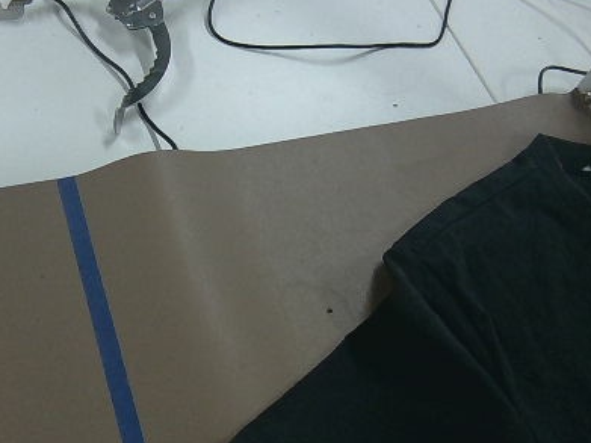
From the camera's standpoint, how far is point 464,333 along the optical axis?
1.293ft

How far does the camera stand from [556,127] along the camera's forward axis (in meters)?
0.51

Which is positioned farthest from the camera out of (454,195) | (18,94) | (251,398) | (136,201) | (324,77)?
(324,77)

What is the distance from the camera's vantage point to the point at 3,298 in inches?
13.63

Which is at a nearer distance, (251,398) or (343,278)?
(251,398)

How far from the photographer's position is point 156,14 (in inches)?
23.37

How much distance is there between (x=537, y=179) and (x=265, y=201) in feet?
0.59

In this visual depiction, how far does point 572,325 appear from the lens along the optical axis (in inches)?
16.52

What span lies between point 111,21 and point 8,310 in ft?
1.14

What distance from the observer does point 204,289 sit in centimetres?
37.6

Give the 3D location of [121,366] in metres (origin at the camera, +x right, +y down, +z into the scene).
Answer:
(-0.086, 0.072, 0.343)

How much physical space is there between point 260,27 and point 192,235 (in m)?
0.32

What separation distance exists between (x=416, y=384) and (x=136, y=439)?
14.6 centimetres

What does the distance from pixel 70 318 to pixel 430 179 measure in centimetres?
23.9

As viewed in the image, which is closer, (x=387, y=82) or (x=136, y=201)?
(x=136, y=201)

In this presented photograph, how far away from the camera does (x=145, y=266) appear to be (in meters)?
0.38

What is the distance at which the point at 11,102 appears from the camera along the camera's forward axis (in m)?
0.54

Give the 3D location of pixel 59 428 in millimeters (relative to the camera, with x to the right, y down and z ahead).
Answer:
(-110, 97, 320)

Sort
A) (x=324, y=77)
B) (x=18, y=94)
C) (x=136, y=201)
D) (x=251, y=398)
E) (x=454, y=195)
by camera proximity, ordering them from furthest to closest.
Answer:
(x=324, y=77), (x=18, y=94), (x=454, y=195), (x=136, y=201), (x=251, y=398)

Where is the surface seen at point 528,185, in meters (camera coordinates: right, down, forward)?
(0.148, -0.023, 0.465)

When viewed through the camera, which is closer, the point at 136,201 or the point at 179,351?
the point at 179,351

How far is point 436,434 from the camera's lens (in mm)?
362

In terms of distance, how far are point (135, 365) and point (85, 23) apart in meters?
0.37
